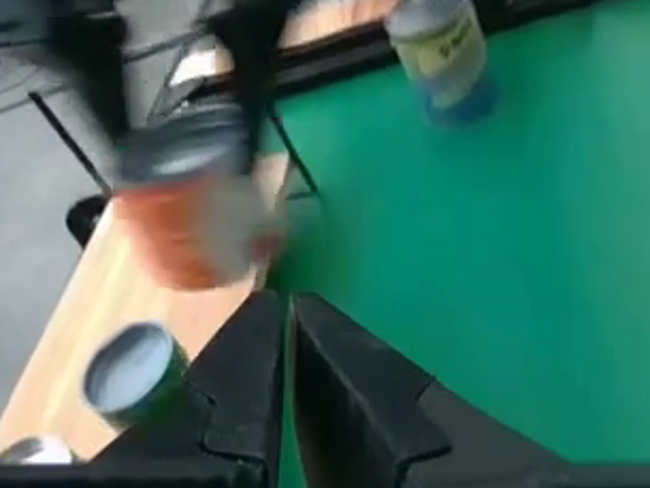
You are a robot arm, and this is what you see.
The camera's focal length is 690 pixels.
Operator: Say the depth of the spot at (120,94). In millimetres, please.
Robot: 300 mm
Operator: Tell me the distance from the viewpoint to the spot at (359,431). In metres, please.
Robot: 0.070 m
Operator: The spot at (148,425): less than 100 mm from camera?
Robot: Yes
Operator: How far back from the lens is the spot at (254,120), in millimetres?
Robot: 269 mm
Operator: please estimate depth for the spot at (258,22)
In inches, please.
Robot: 9.5 in
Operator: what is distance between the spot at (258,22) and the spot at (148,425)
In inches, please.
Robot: 7.9 in
